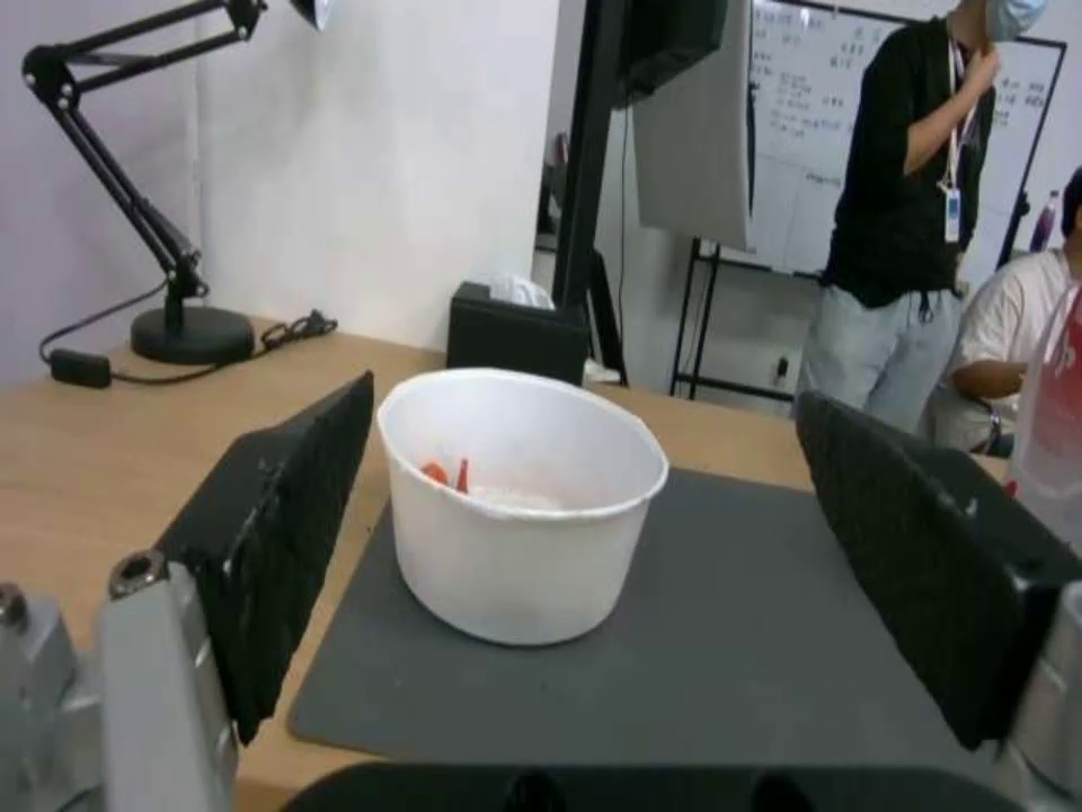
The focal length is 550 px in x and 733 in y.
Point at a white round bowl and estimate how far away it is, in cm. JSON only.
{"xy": [520, 562], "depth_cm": 36.1}
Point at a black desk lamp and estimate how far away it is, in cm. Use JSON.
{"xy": [170, 334], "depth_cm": 70.8}
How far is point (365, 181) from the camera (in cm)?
86.0
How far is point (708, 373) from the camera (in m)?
2.99
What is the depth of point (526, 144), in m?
0.85
